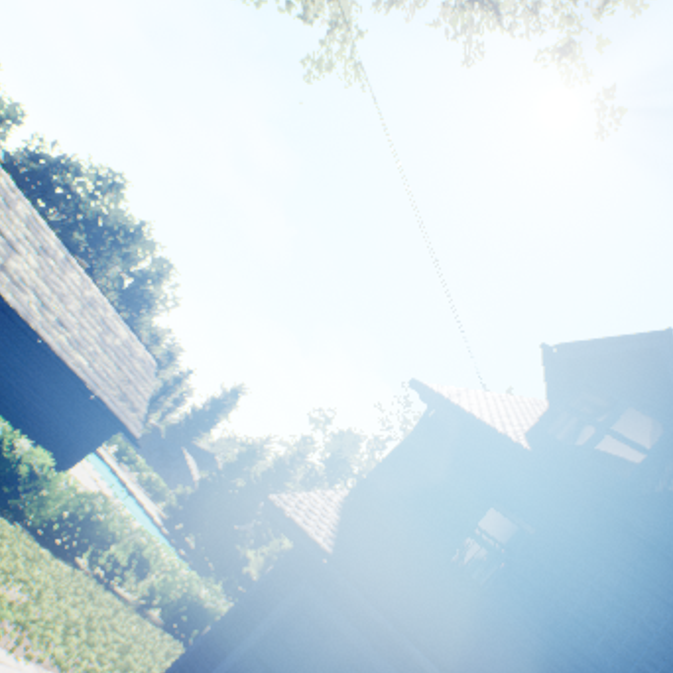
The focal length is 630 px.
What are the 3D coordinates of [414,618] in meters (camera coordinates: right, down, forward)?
(1.08, 3.78, 8.16)

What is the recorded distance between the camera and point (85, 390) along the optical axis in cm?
2032

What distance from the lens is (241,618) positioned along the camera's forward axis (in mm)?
10186

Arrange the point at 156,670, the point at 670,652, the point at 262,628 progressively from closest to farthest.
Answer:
the point at 670,652
the point at 262,628
the point at 156,670

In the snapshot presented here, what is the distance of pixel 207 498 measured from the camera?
6054 cm

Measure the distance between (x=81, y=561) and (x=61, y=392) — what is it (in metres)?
5.04

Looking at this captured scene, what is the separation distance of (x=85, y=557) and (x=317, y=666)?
42.8 feet

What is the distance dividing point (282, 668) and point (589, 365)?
749 centimetres

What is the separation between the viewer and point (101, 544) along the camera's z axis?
19131mm

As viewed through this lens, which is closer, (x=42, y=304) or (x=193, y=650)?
(x=193, y=650)

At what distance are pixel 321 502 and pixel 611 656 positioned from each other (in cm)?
497

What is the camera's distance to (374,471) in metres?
11.1

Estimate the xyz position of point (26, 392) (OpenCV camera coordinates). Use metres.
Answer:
(-8.63, 1.71, 19.74)

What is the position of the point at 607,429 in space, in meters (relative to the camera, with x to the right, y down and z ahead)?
(4.86, 1.69, 10.52)

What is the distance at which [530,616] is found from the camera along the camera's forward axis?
8609mm

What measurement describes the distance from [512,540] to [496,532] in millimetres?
1243

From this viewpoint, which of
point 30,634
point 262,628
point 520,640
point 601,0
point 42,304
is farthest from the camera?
point 42,304

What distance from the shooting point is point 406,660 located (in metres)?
8.82

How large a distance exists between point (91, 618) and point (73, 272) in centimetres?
1194

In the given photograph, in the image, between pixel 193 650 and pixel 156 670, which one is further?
pixel 156 670

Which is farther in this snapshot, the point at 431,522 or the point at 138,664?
the point at 138,664

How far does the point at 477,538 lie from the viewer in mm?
9766

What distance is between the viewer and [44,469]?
17290 millimetres
